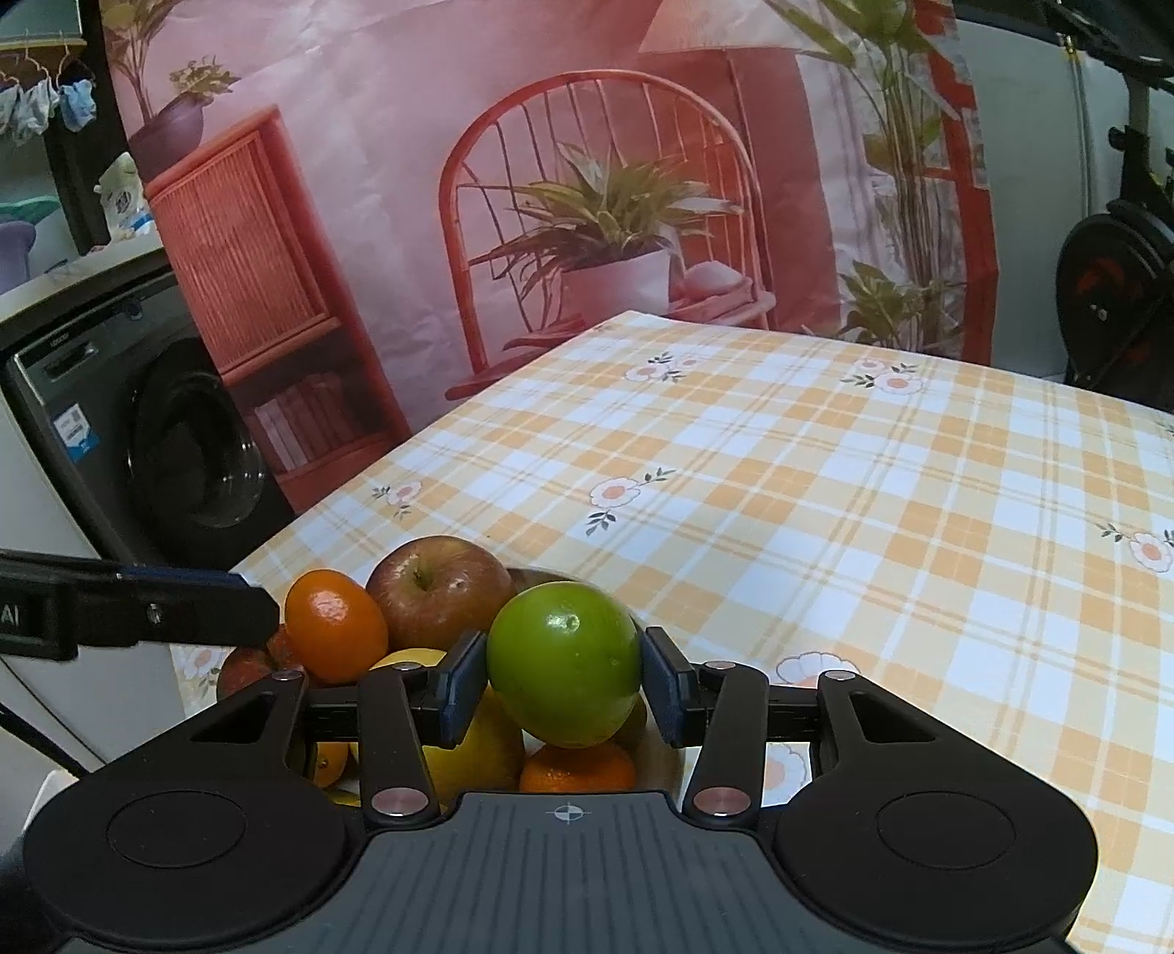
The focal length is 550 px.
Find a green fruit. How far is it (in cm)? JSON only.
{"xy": [564, 647], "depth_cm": 12.4}
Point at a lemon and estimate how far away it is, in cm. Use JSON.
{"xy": [491, 756], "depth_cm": 15.8}
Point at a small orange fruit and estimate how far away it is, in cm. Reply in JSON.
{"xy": [336, 627], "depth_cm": 17.4}
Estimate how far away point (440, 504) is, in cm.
37.0
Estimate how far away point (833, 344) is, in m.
0.418
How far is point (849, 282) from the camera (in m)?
0.674
